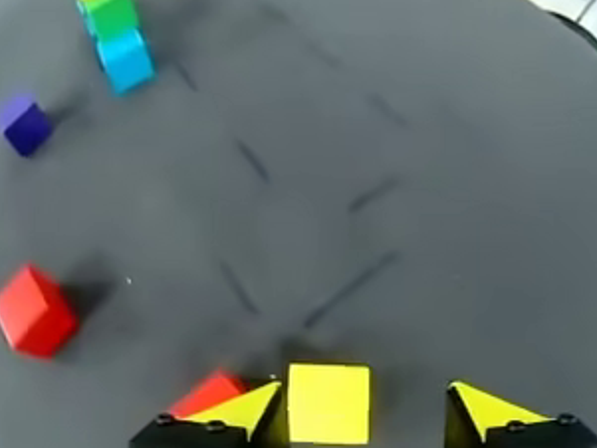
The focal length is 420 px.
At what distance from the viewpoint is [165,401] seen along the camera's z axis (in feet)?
0.576

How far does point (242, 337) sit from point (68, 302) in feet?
0.332

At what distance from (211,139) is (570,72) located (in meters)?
0.263

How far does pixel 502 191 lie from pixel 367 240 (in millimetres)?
83

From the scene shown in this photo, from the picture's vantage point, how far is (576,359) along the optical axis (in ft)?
0.544

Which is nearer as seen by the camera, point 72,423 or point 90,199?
point 72,423

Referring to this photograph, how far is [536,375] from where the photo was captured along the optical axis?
16.5 cm

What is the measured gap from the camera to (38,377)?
0.183 metres

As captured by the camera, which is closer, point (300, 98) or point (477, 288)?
point (477, 288)

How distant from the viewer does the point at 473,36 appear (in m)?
0.274

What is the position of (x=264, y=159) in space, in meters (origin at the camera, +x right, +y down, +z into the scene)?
(-0.019, -0.035, 0.230)

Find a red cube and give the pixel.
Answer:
(209, 395)

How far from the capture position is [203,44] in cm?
28.1

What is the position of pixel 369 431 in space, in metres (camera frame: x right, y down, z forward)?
(0.028, 0.089, 0.163)

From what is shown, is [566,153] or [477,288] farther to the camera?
[566,153]

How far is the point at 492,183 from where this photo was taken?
0.704 ft

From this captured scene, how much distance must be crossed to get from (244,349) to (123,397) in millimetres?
66

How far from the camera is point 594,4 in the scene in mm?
1018
